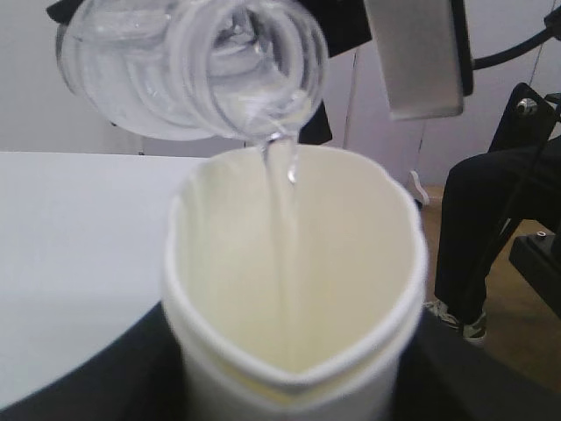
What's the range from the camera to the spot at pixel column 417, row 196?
I'd estimate 203.3 cm.

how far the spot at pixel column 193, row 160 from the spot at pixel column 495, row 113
Somewhere around 178.8 cm.

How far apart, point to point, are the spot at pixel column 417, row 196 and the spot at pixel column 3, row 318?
approx 194.0 cm

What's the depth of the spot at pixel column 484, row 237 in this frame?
About 102.1 cm from the camera.

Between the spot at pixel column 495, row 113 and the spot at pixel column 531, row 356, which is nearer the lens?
That would be the spot at pixel column 531, row 356.

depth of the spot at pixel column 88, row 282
It's 31.2 cm away.

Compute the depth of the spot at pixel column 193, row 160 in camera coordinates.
Roughly 51.6 cm.

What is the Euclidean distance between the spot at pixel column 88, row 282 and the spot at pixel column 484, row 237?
My estimate is 94.0 cm.

